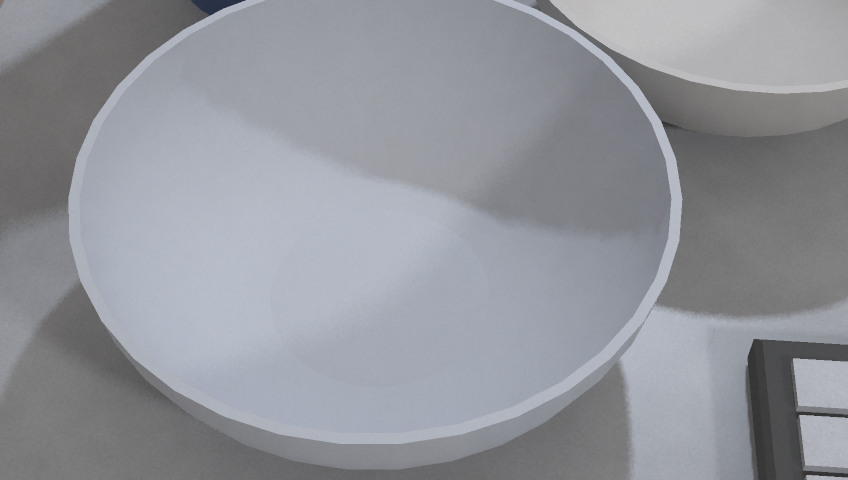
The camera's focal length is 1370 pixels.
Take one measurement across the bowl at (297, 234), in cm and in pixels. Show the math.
True size ≈ 16.5 cm
Endpoints: (69, 234), (679, 234)
Size in pixels = 679 - 69 = 610 px
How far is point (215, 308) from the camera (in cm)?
41.7
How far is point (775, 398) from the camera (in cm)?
39.2
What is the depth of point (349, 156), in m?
0.45
